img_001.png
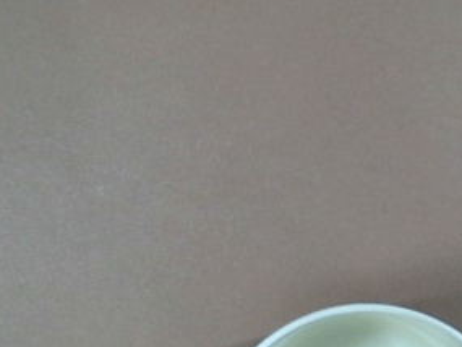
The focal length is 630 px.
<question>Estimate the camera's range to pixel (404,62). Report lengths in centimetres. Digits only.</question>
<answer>23.5</answer>
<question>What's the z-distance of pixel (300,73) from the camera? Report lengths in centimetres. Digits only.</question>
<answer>23.9</answer>
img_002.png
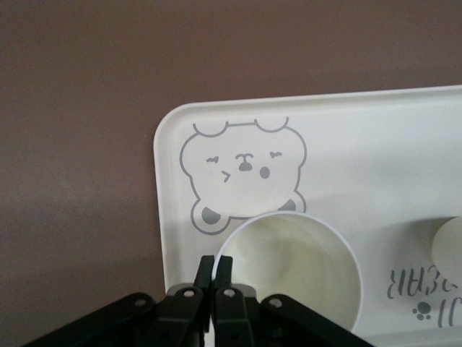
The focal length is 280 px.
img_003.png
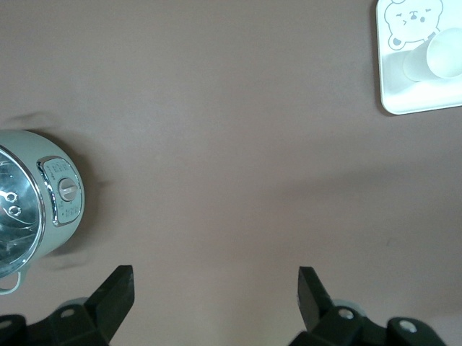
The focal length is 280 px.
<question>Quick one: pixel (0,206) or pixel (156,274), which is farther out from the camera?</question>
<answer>pixel (156,274)</answer>
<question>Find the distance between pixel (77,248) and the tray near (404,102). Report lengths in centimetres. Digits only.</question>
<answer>71.7</answer>
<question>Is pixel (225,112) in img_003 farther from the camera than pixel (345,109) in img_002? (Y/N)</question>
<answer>Y</answer>
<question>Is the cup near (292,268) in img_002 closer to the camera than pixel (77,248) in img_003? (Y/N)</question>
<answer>Y</answer>
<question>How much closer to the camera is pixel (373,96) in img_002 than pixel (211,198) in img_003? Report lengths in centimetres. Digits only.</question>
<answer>33.1</answer>
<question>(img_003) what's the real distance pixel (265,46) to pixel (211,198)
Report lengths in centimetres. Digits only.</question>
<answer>30.7</answer>
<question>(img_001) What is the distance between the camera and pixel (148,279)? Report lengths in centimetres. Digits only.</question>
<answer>23.5</answer>
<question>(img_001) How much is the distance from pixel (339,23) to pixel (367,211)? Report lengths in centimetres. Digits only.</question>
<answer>7.3</answer>
